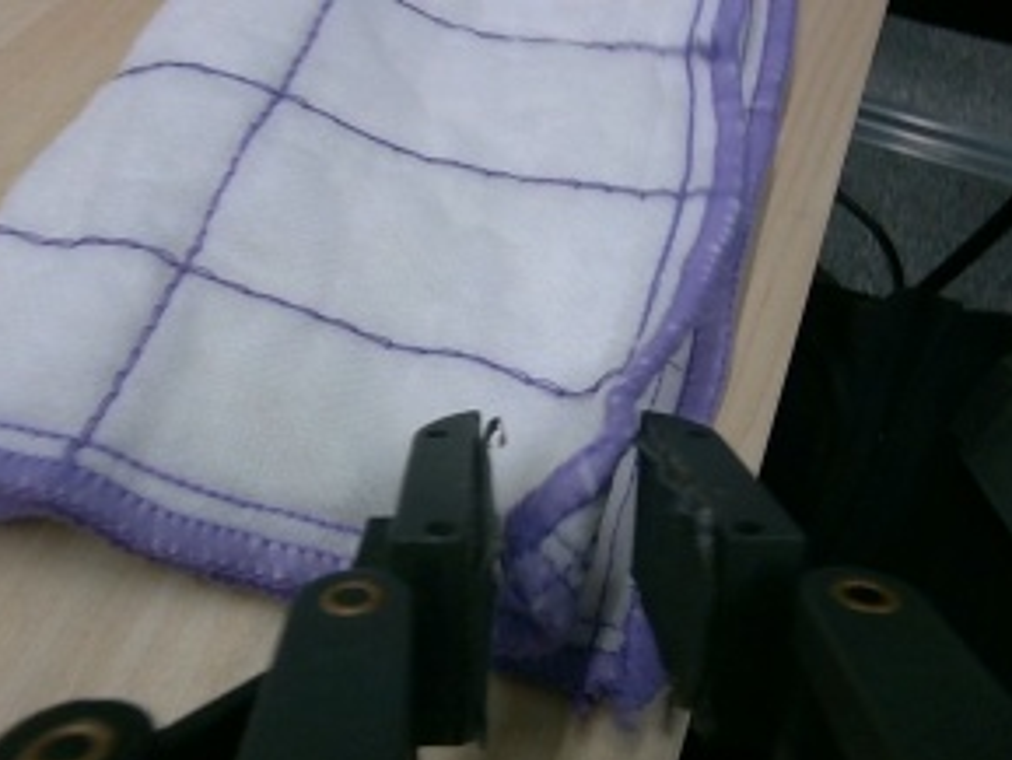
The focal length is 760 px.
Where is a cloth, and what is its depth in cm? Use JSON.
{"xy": [379, 218], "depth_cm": 14.5}
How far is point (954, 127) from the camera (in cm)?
112.9
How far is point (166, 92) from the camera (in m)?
0.144
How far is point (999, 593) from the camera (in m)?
0.207
